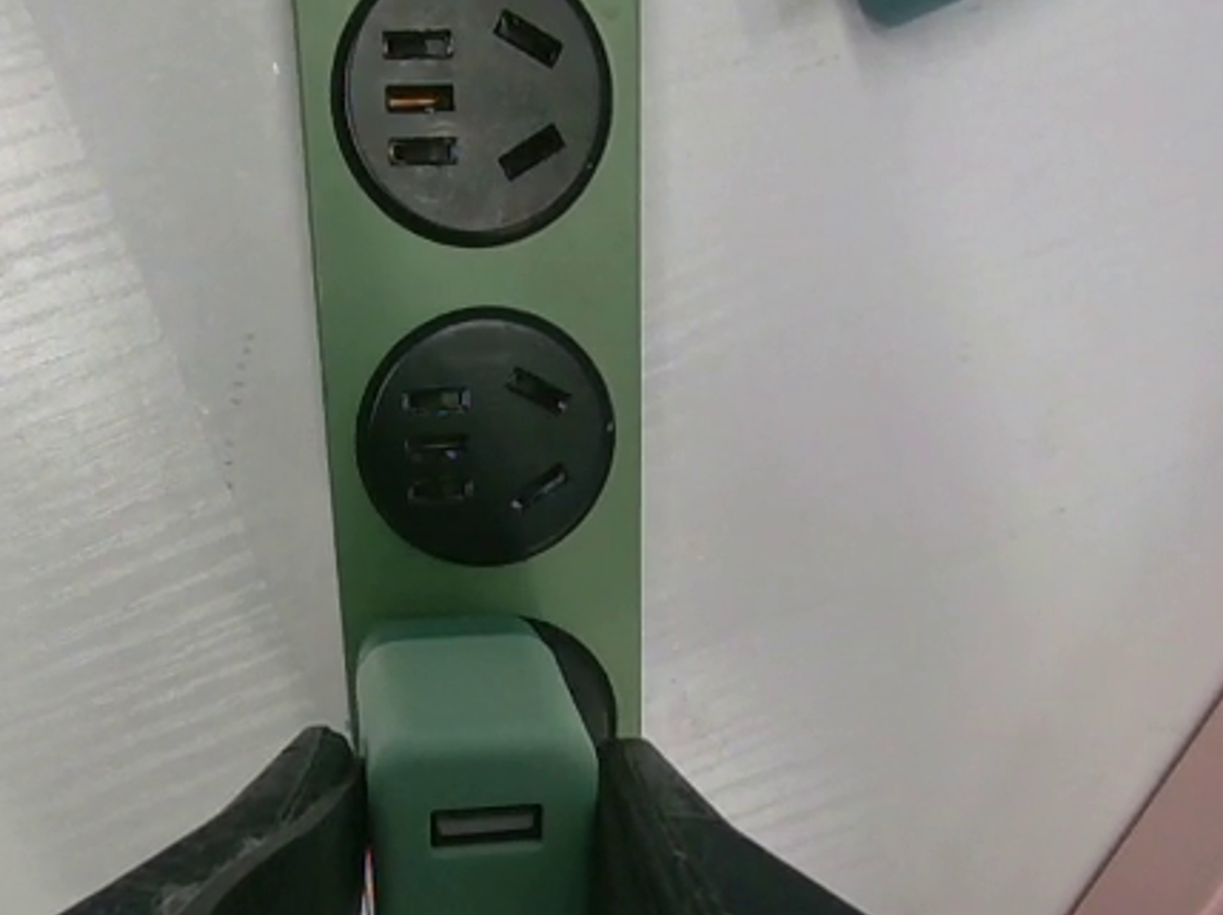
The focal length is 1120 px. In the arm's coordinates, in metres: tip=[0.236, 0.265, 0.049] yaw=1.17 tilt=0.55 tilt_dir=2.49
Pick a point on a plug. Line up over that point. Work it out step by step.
Plug: at (474, 867)
Where the gripper would land: (478, 752)
Gap right in the image ≈ -0.004 m
Gap up in the image ≈ -0.002 m
Image right, in the arm's axes = (cos(yaw), sin(yaw)) = (cos(1.17), sin(1.17)) = (0.390, 0.921)
Image up, in the arm's axes = (-sin(yaw), cos(yaw)) = (-0.921, 0.390)
Move = gap right × image right + gap up × image up = -0.004 × (0.390, 0.921) + (-0.002) × (-0.921, 0.390) = (0.000, -0.004) m
Target = tip + move = (0.236, 0.265) + (0.000, -0.004) = (0.236, 0.261) m
Distance to move = √(0.000² + (-0.004)²) = 0.004 m
Lined up already (within 0.02 m)? 0.004 < 0.02, so yes
